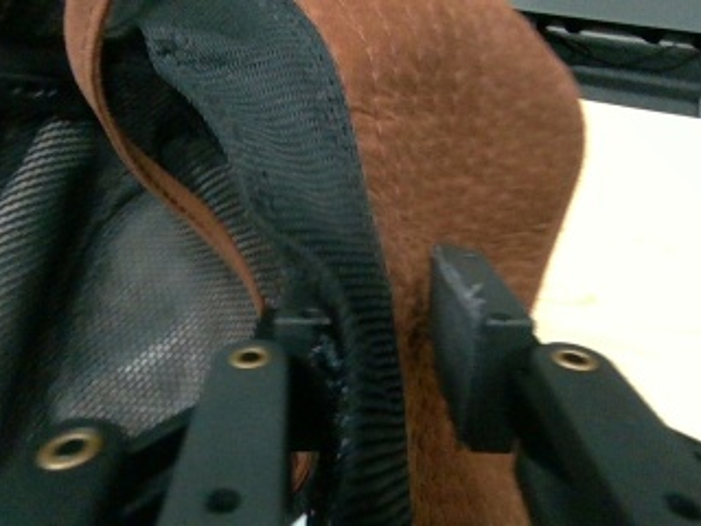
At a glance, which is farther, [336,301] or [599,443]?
[336,301]

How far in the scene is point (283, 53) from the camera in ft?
0.392

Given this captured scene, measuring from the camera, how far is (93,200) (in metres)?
0.199

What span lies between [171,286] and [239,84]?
9.8cm

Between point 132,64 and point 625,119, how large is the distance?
1.409 ft

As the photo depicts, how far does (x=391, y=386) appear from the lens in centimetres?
8.7

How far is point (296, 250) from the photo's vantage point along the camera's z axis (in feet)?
0.304

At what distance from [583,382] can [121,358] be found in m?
0.176

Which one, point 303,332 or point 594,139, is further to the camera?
point 594,139

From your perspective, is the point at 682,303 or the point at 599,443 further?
the point at 682,303

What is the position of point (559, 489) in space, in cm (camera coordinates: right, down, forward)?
(2.7, 2.9, 6.1)

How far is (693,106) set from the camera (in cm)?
154.7

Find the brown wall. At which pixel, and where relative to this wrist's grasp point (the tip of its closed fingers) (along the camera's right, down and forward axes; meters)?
(465, 132), offset (0.025, -0.041, 0.014)

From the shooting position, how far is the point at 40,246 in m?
0.183

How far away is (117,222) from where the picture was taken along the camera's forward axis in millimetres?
203

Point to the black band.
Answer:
(312, 143)

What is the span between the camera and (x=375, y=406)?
83 mm

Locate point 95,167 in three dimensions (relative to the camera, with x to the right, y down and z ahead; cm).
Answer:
(-10.6, -3.9, 19.3)

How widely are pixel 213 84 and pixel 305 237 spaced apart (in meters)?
0.069
